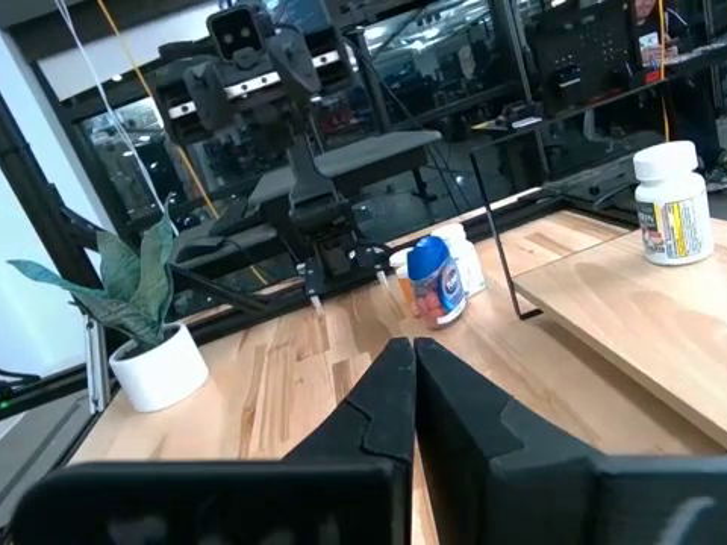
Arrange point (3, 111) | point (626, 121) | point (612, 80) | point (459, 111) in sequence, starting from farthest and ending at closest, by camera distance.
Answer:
1. point (459, 111)
2. point (626, 121)
3. point (612, 80)
4. point (3, 111)

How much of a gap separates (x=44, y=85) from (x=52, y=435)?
363.8 cm

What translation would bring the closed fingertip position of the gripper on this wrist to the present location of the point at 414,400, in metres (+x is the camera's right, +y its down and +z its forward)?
(-0.004, 0.001, -0.032)

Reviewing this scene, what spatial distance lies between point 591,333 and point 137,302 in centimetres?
48.8

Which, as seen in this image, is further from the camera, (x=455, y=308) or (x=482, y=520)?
(x=455, y=308)

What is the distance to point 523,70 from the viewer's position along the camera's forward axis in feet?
11.290

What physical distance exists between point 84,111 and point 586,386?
4.041m

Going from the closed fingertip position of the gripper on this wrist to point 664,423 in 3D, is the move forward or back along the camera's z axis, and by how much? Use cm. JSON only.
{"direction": "forward", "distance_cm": 20.8}

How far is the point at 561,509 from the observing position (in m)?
0.041

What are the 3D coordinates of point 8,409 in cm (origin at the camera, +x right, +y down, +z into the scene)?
(-55.3, 21.4, 76.8)

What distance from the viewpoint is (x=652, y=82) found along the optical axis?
230.2 centimetres

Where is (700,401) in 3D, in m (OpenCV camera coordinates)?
(0.186, 0.071, 0.265)

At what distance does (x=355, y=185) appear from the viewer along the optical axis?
3.724 feet

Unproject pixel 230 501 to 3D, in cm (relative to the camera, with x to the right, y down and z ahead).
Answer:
(-1.0, 1.7, 3.5)

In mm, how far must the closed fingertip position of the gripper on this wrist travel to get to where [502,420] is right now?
42

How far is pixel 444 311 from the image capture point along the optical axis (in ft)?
1.774

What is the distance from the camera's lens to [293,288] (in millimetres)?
824

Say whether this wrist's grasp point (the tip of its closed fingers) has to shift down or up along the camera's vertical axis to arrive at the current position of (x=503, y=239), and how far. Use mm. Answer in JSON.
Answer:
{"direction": "up", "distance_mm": 69}

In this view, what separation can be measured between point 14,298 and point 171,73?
8.992 ft

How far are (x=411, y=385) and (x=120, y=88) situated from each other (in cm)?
407.6

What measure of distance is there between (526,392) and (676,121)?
3.014 metres

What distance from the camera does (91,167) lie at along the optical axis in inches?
141.71

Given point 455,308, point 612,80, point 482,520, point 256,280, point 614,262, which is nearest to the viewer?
point 482,520

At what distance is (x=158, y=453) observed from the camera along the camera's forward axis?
1.667ft

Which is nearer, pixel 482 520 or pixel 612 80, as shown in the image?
pixel 482 520

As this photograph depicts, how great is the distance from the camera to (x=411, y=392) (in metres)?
0.077

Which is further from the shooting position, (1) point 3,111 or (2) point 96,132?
(2) point 96,132
